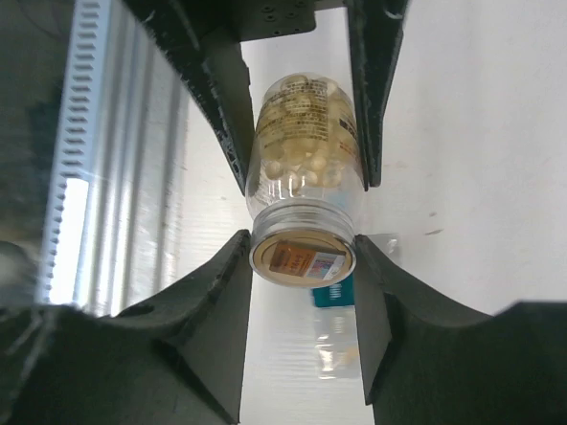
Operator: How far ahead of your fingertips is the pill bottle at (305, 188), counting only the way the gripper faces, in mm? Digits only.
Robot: 10
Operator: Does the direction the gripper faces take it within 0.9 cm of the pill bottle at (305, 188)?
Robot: No.
